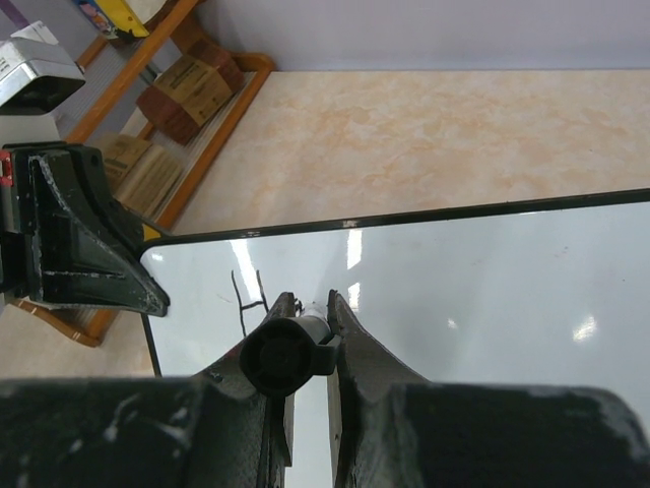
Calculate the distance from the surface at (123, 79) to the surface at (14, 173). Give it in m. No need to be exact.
0.33 m
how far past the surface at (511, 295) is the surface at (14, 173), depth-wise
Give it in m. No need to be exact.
0.04 m
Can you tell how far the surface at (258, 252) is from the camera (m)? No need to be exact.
0.23 m
